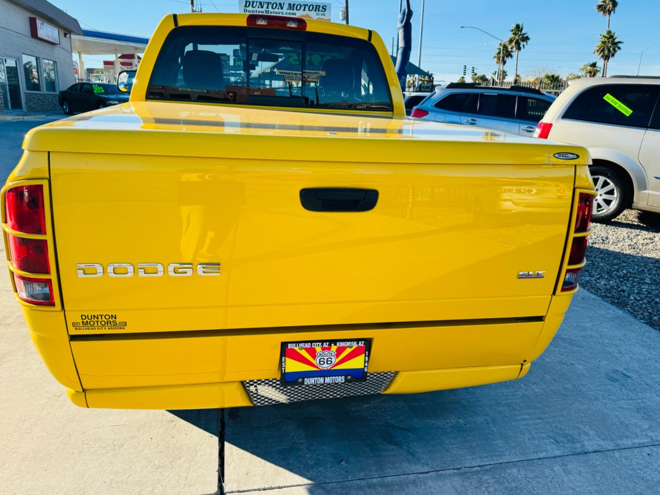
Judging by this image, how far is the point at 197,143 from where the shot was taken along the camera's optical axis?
5.66 feet

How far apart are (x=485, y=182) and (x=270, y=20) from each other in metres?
2.49

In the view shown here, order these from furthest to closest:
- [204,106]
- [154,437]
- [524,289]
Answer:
1. [204,106]
2. [154,437]
3. [524,289]

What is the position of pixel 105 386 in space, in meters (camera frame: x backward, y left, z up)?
(-1.98, 0.88, -0.55)

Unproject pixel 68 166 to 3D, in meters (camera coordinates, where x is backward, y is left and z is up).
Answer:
(-1.65, 0.85, 0.27)

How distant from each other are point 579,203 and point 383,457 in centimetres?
152

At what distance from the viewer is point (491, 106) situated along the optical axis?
404 inches

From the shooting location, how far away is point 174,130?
1.79 m

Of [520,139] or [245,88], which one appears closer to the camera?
[520,139]

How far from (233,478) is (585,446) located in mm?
1838

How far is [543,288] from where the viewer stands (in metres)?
2.14

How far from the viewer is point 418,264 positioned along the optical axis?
6.50 ft

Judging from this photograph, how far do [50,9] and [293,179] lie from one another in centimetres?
3021

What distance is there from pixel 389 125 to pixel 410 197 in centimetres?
90

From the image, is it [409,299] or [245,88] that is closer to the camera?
[409,299]

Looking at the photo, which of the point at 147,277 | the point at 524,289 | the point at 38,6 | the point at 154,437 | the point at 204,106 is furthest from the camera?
the point at 38,6

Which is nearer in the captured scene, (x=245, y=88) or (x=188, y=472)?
(x=188, y=472)

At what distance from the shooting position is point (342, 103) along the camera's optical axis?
12.6 feet

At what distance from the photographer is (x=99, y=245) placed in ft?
5.64

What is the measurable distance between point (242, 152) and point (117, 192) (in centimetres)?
44

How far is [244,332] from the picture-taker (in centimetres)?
195

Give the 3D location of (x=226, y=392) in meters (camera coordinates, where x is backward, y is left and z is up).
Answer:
(-2.08, 0.43, -0.60)

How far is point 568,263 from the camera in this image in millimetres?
2154
